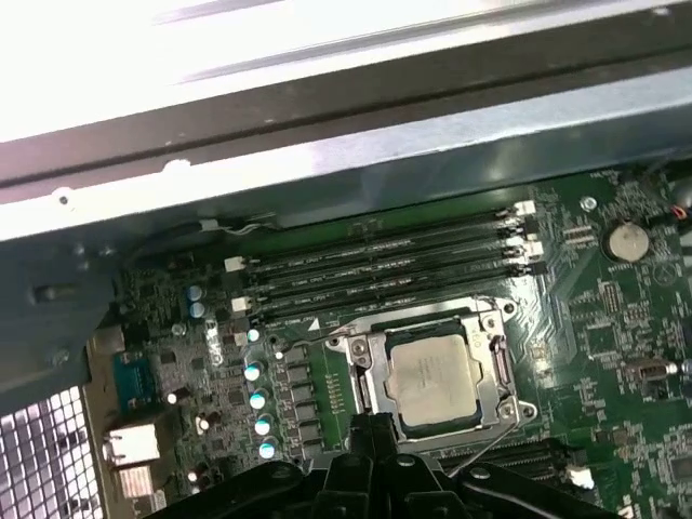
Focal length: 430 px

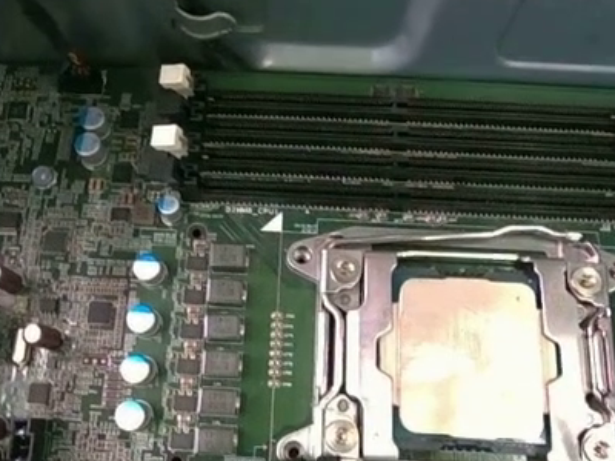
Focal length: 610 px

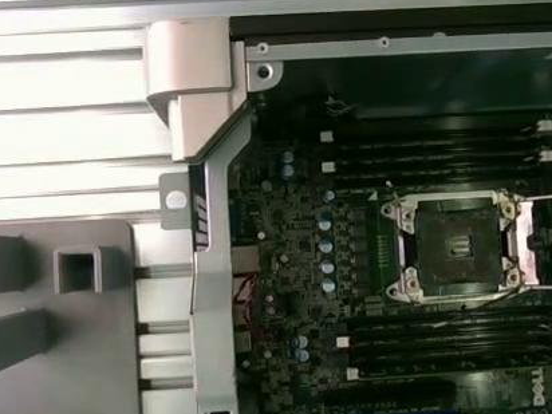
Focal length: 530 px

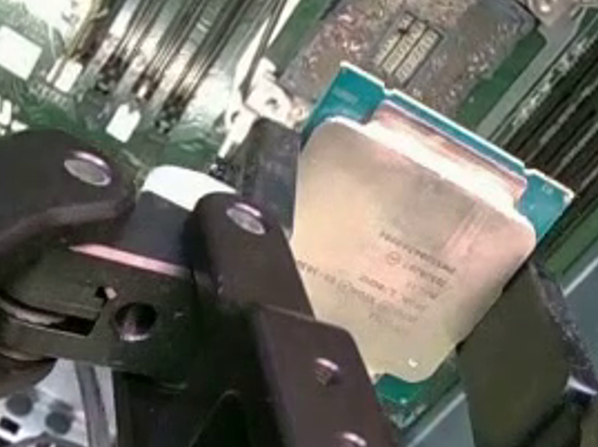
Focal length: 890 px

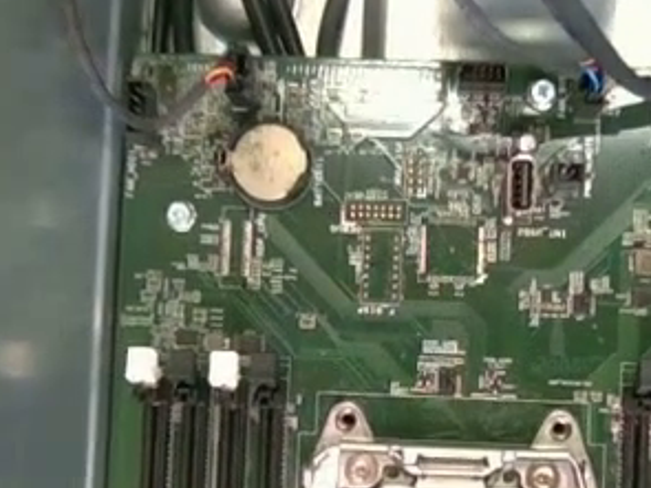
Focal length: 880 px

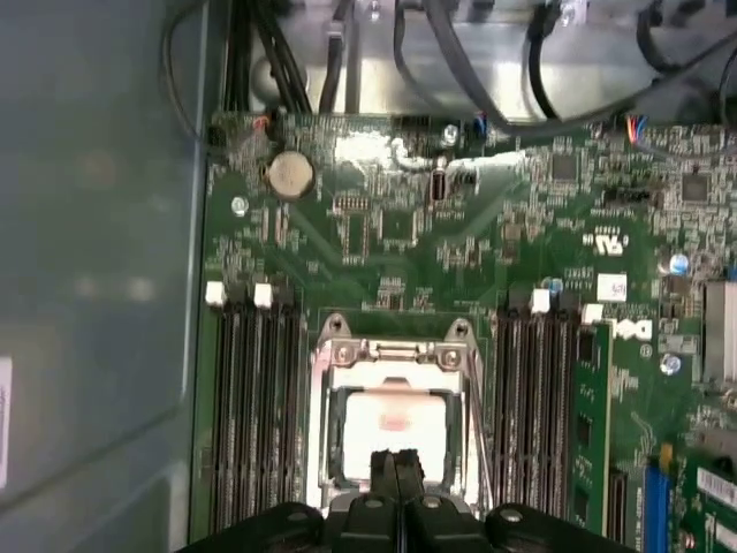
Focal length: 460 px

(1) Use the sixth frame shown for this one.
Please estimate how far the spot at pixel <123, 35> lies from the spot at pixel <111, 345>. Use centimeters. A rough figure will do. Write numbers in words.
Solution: ten centimetres
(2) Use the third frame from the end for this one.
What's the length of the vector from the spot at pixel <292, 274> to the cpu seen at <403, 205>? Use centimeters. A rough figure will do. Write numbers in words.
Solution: four centimetres
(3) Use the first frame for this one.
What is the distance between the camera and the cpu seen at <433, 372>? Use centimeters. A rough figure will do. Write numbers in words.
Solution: twenty-two centimetres
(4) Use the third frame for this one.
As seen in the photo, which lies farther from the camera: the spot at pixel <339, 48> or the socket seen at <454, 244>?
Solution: the socket seen at <454, 244>
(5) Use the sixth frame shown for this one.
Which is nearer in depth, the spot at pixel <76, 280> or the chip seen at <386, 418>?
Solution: the spot at pixel <76, 280>
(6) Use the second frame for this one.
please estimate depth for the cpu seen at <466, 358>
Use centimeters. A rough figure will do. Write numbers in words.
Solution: seventeen centimetres
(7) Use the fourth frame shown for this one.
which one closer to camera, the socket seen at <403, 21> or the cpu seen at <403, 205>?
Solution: the cpu
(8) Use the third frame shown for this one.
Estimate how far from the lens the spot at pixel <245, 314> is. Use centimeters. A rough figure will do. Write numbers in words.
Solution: thirty-four centimetres
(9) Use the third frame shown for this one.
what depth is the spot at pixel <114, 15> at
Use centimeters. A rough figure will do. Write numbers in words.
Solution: thirty-nine centimetres
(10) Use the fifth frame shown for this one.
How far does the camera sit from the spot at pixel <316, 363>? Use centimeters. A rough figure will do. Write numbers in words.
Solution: twenty-three centimetres
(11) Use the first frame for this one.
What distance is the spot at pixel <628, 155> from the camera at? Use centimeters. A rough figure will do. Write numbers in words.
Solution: twenty-one centimetres
